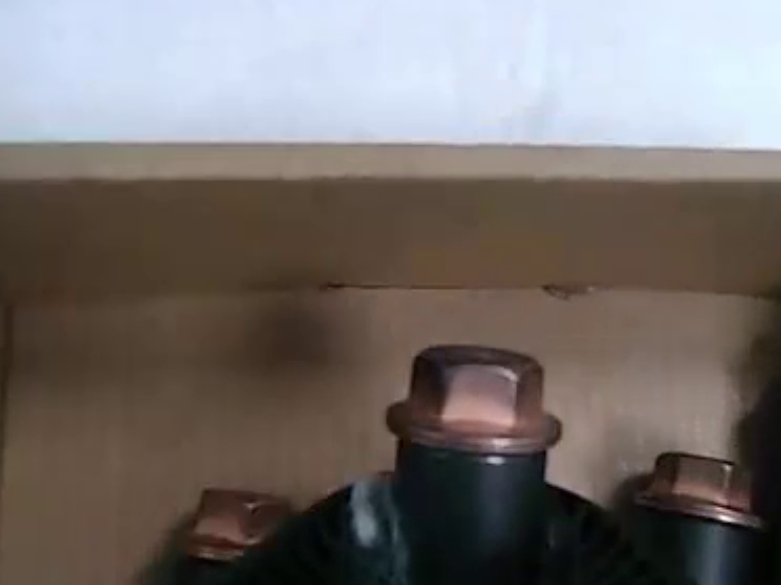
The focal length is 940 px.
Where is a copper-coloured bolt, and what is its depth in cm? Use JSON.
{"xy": [475, 399], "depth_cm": 11.1}
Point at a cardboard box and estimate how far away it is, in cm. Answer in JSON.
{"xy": [74, 336], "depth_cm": 15.7}
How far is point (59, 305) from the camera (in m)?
0.158
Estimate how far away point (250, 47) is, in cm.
18.0
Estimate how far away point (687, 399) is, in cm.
16.8
